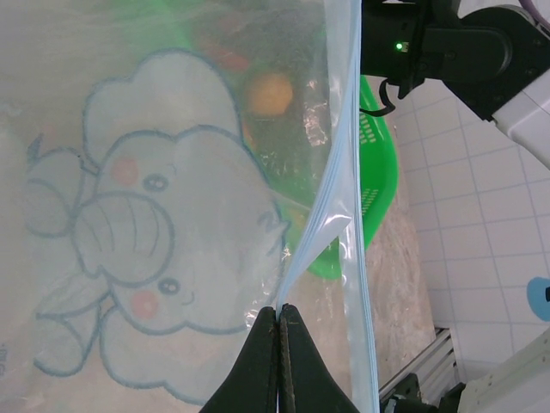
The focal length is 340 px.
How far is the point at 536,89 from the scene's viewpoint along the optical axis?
21.5cm

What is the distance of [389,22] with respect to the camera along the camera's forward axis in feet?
0.810

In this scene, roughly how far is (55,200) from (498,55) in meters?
0.329

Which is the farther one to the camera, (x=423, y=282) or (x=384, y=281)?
(x=423, y=282)

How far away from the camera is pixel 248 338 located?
0.244ft

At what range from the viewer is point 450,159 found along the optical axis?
73.3 cm

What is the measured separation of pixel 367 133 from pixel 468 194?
0.381 metres

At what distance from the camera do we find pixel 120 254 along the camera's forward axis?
280mm

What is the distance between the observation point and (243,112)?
35.0 cm

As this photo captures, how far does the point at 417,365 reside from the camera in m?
0.610

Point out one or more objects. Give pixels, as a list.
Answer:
- light-blue zipper (329, 173)

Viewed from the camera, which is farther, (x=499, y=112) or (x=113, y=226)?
(x=113, y=226)

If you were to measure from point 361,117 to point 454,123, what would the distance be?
0.386 meters

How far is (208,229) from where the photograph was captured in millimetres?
325

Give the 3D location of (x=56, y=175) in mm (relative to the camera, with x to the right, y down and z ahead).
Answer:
(-173, -26, 265)

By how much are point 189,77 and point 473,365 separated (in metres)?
0.790

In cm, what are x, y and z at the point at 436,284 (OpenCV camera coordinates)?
(36.9, 17.2, 75.9)
